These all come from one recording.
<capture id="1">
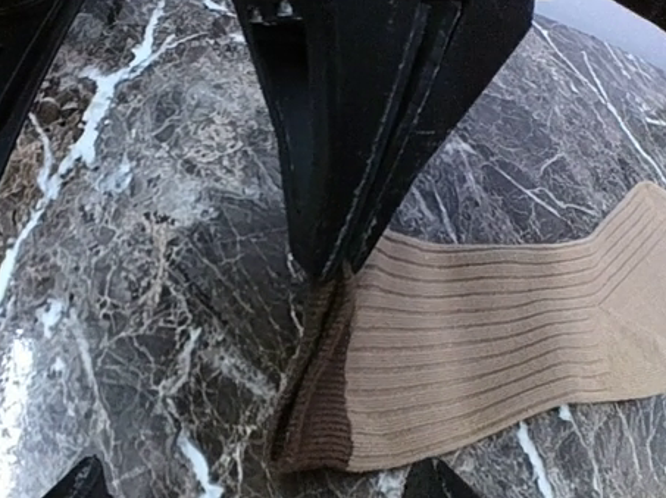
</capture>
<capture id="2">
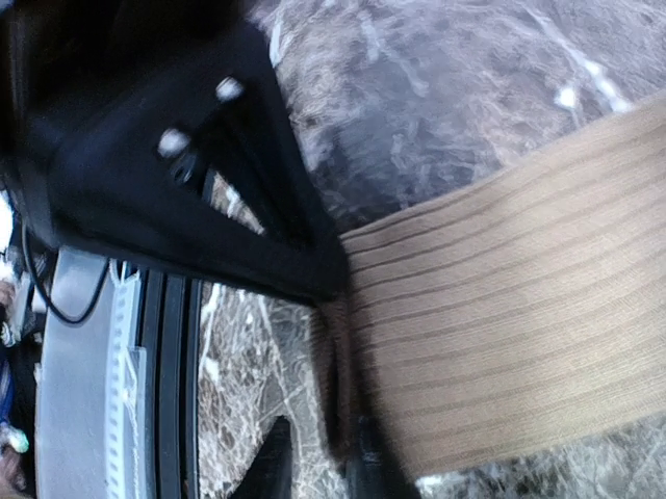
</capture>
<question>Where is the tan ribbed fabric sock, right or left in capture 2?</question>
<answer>Right.</answer>
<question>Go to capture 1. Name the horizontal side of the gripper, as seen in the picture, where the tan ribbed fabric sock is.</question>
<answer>Right.</answer>
